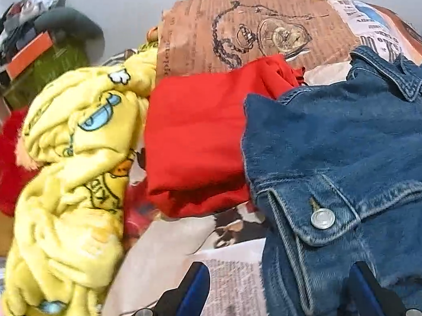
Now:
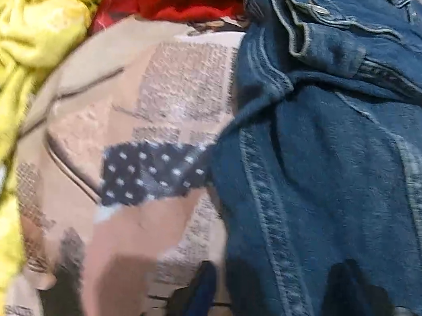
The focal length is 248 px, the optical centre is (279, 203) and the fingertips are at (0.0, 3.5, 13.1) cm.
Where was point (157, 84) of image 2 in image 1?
out of view
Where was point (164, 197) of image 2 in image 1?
out of view
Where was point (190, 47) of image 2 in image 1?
[220, 267]
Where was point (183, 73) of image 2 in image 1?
[222, 303]
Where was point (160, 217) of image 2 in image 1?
out of view
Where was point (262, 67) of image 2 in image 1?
[285, 307]
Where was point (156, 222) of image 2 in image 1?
out of view
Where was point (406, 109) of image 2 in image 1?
out of view
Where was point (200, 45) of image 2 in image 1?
[228, 263]
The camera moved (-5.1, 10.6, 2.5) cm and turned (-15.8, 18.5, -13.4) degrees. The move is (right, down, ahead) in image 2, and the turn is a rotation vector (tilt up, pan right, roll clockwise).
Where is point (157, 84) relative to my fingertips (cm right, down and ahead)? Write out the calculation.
Same point in image 1: out of view, so can't triangulate
Depth ≈ 14.4 cm
Right of the camera ≈ -8.6 cm
Down from the camera ≈ -8.4 cm
Offset = (right, down, depth) − fingertips = (-8.6, -8.4, 14.4) − (0.0, 3.5, 13.1) = (-8.6, -11.9, 1.3) cm
Between the fingers? no
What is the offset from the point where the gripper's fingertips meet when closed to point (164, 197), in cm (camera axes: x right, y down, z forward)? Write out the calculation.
Same point in image 1: out of view, so can't triangulate
Depth ≈ 14.3 cm
Right of the camera ≈ -7.1 cm
Down from the camera ≈ -0.3 cm
Offset = (right, down, depth) − fingertips = (-7.1, -0.3, 14.3) − (0.0, 3.5, 13.1) = (-7.1, -3.8, 1.2) cm
Between the fingers? no
